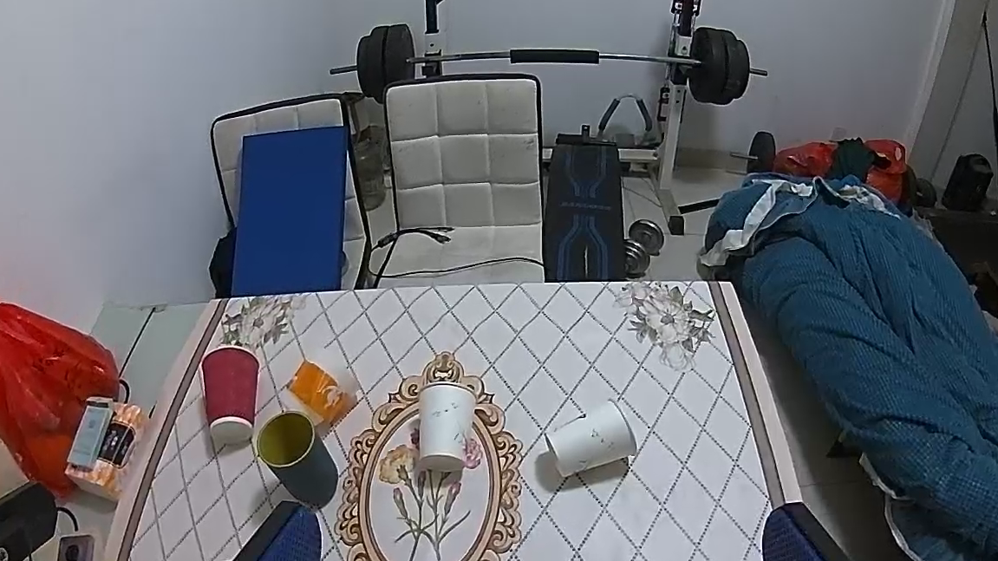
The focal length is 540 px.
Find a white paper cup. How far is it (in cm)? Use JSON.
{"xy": [599, 439], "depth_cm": 57.4}
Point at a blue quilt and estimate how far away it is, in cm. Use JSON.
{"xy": [961, 427], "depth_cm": 95.4}
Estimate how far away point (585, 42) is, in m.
1.99
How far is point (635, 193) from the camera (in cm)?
229.9
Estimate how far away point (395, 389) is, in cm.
68.7
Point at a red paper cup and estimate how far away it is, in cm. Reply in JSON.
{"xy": [229, 368], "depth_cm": 61.6}
